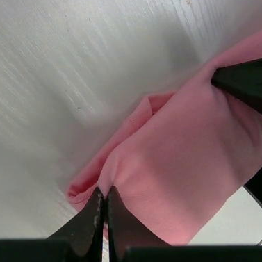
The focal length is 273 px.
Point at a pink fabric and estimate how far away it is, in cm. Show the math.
Position in the image: (193, 157)
Endpoints: (185, 83), (259, 168)
Span in the image = sqrt((259 - 185)^2 + (168 - 83)^2) = 113 px
Physical span: about 7.2 cm
Distance from the camera = focal length * physical span / span in the image = 273 * 7.2 / 113 = 17.4 cm
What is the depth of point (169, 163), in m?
0.158
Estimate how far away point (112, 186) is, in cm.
14.9
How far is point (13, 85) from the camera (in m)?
0.130
